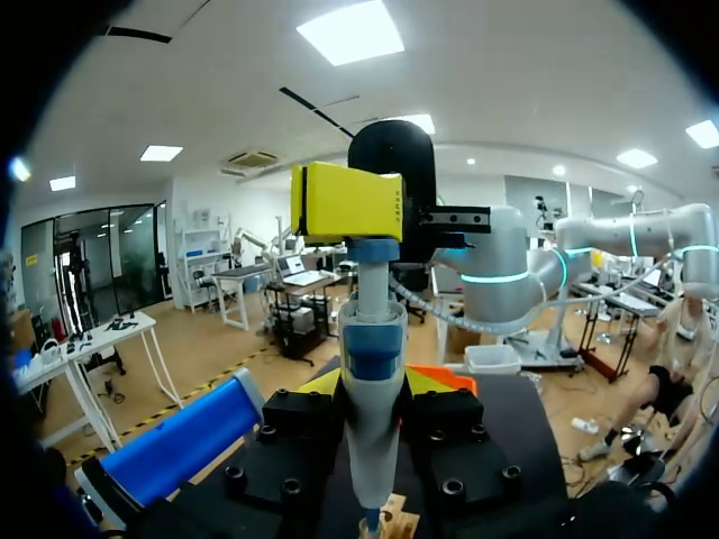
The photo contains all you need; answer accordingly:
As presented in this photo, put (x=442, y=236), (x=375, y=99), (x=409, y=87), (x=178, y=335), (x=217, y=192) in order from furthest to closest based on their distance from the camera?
(x=217, y=192), (x=178, y=335), (x=375, y=99), (x=409, y=87), (x=442, y=236)

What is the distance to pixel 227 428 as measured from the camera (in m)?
0.207

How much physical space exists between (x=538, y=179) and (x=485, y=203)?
1.512 m

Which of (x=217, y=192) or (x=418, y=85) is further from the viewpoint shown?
(x=217, y=192)

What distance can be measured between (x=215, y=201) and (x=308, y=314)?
354.6 cm

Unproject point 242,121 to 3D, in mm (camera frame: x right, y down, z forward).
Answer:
(-1503, -1860, 2019)

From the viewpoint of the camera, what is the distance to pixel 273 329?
2.737 meters

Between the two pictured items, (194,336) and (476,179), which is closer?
(194,336)

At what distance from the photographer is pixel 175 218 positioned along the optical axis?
10.673 feet

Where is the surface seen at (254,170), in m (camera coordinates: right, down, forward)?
(-2.411, -2.300, 4.135)

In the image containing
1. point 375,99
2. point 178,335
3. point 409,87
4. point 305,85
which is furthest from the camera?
point 178,335

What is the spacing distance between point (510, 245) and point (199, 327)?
3793mm

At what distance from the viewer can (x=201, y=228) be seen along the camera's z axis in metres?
3.620

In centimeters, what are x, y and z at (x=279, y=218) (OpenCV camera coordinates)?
(-120.1, -82.1, 289.2)

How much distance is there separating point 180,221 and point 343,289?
3.564 metres

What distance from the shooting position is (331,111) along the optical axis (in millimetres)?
2192

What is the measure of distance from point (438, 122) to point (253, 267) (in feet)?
10.826

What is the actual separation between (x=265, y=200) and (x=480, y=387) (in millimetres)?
6036

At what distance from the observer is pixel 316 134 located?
2806mm

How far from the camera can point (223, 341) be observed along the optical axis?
2.456 m

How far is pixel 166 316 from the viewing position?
312.9cm

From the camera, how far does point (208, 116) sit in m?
1.639

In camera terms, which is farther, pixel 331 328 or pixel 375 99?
pixel 331 328
